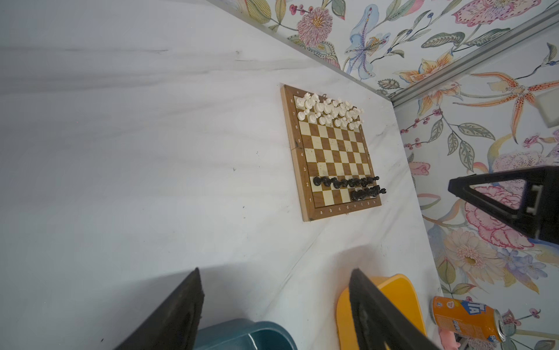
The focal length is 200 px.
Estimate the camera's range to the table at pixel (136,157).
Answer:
about 22.1 centimeters
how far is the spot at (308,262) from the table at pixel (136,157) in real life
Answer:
about 27.7 centimeters
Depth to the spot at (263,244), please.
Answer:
about 28.1 centimeters
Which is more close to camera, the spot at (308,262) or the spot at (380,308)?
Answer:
the spot at (380,308)
